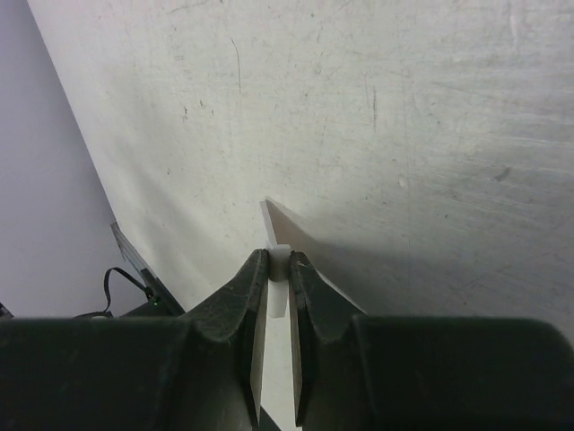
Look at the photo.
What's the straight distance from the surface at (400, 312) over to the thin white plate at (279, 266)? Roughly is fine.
roughly 5 centimeters
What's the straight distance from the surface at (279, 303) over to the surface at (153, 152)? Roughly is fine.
roughly 18 centimeters
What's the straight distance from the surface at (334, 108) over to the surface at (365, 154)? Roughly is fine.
roughly 2 centimeters
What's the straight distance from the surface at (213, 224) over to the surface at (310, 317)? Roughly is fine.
roughly 17 centimeters
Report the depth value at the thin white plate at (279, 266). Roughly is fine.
roughly 15 centimeters
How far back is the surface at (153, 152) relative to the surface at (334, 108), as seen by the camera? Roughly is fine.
roughly 17 centimeters
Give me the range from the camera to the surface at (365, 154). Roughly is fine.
roughly 10 centimeters
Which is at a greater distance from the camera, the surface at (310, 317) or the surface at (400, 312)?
the surface at (400, 312)
